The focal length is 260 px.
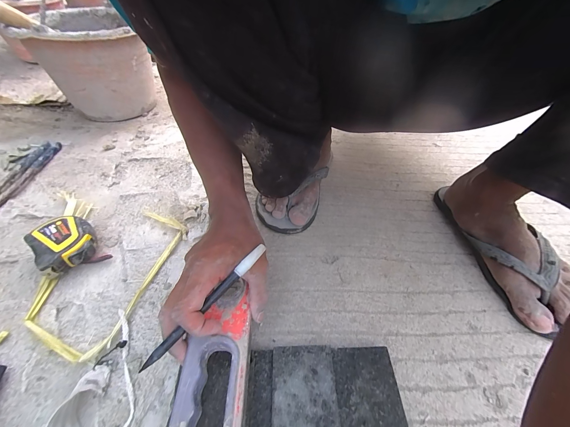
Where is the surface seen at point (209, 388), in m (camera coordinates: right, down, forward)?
(-0.073, 0.168, 0.246)

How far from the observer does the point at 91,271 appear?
352 millimetres

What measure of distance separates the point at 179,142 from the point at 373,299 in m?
0.506

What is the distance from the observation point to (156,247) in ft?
1.270

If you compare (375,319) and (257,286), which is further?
(375,319)

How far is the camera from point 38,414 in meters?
0.251

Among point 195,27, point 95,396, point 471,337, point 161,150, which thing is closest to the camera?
point 195,27

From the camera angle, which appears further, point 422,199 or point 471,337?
point 422,199

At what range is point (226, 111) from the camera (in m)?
0.225

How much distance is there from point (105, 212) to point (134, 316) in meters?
0.206

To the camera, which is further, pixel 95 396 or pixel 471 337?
pixel 471 337

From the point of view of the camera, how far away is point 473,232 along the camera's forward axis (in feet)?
1.201

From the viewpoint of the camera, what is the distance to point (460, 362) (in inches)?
11.06

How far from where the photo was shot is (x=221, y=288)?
24.4 cm

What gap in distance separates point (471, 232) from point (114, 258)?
515 mm

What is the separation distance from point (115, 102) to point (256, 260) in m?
0.579

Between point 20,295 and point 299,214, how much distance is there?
1.230 ft

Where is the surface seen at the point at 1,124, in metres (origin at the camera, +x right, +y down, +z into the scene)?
(-0.664, -0.209, 0.600)

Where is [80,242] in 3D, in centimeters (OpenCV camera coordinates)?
(-27.3, 3.9, 34.3)

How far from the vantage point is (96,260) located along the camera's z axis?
0.358 meters

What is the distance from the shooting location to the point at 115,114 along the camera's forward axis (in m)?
0.610

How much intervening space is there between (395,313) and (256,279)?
0.594 feet

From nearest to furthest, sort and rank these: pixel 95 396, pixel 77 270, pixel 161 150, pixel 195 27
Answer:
1. pixel 195 27
2. pixel 95 396
3. pixel 77 270
4. pixel 161 150
